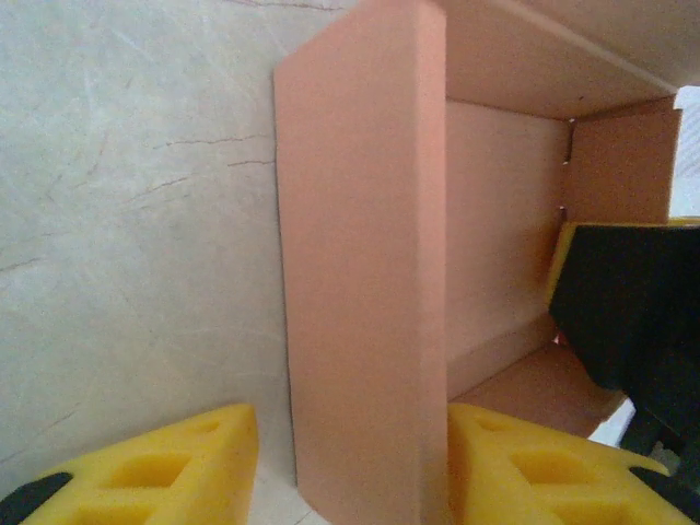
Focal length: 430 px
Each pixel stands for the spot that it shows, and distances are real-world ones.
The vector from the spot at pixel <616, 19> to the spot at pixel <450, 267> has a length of 7.2 cm.
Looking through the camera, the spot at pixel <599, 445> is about 6.9 cm away.
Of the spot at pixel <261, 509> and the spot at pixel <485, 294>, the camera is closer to the spot at pixel <261, 509>.
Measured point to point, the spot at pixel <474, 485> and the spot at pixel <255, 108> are 8.1 cm apart.
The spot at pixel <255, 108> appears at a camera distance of 8.8 cm.
